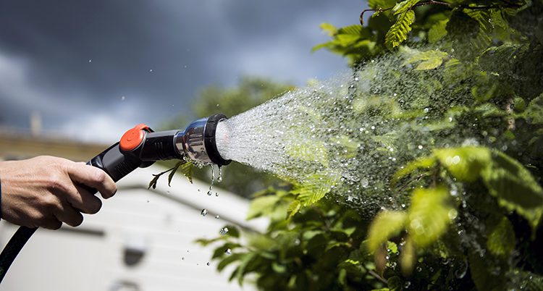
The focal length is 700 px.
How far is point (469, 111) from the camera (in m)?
0.774
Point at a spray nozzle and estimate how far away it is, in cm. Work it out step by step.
Pixel: (162, 148)
Endpoints: (88, 162), (214, 137)
Size in the image = √((214 − 88)² + (162 − 137)²) = 128 px
Real size ≈ 16.9 cm
Depth = focal length × real size ÷ size in the image = 700 × 16.9 ÷ 128 = 92.4 cm
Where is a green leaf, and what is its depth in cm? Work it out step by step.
Pixel: (429, 215)
Endpoints: (419, 246), (439, 185)
Size in the image = √((439 − 419)² + (246 − 185)²) = 64 px
Real size ≈ 5.4 cm
Depth = focal length × real size ÷ size in the image = 700 × 5.4 ÷ 64 = 59.1 cm
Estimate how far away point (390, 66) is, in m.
0.869
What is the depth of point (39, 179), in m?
0.888
